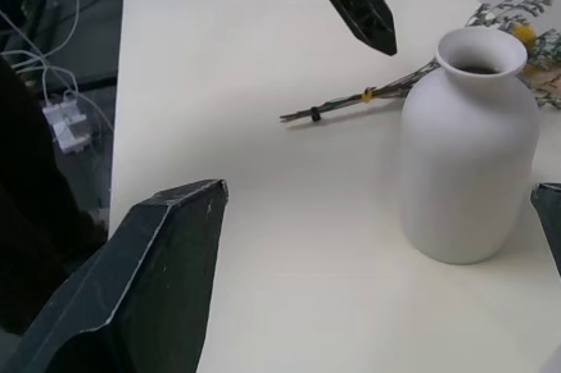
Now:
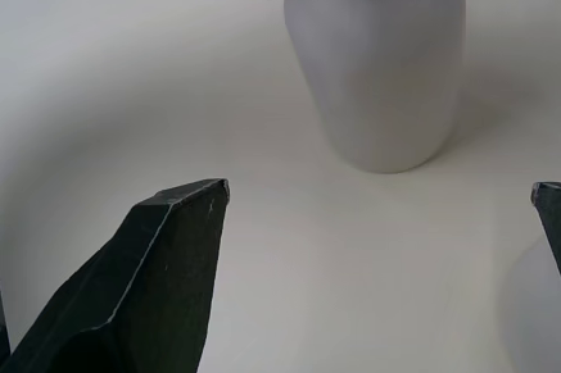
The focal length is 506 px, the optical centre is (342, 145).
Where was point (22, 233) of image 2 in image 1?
hidden
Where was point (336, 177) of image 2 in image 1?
[406, 256]
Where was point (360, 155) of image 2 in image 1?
[430, 241]
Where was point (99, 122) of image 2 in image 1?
[221, 171]
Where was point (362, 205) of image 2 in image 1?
[424, 283]
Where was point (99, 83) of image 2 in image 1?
[226, 143]
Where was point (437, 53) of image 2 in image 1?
[513, 165]
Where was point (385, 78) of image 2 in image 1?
[470, 175]
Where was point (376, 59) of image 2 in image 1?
[467, 158]
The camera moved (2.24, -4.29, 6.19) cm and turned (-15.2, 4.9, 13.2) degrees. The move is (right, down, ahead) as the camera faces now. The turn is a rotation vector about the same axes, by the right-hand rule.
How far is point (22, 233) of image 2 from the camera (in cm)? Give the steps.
In image 1: hidden, so can't triangulate
Depth by eye ≈ 28.6 cm
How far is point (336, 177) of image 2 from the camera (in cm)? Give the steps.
In image 1: (406, 256)
Lens distortion: small
With the camera's turn undone = (406, 256) rotated by (15.2, -4.9, -13.2) degrees = (369, 109)
Disparity in y = 109 − 177 = -68 px
Pixels from centre = 109 − 145 = -36 px
Depth = (focal length × move down − pixels from centre × move ahead) / disparity = (506 × (-4.29) − (-36) × 6.19) / (-68) = (-2170.74 − (-222.84)) / (-68) = -1947.9 / (-68) = 28.6 cm
